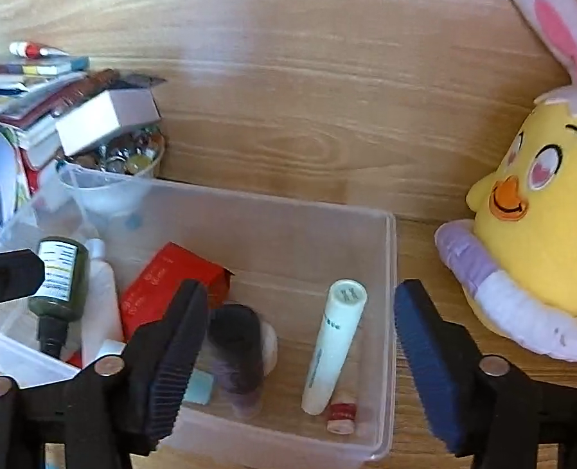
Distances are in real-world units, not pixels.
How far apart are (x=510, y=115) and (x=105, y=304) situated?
0.348m

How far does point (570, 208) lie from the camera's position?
178mm

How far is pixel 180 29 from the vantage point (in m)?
0.310

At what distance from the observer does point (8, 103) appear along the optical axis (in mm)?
261

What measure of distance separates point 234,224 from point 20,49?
0.334 metres

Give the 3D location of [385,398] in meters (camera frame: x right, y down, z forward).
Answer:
(0.041, 0.072, 0.158)

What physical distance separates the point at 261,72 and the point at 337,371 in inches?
9.81

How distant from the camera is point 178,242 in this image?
12.17 inches

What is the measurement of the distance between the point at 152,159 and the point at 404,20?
0.243 m

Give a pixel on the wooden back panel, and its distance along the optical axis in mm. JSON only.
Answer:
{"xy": [371, 22], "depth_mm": 270}

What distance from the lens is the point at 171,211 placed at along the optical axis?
29.0cm

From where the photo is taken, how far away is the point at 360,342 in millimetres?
255

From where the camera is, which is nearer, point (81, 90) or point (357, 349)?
point (357, 349)

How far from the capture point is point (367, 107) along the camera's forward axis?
1.037 ft

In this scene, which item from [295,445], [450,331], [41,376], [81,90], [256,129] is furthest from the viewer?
[256,129]

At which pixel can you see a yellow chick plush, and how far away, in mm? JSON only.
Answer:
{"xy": [573, 214], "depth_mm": 177}

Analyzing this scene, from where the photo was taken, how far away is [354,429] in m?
0.211

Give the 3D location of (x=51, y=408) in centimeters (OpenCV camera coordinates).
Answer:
(-4.9, 3.7, 6.6)

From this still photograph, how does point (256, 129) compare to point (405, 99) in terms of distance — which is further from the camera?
point (256, 129)
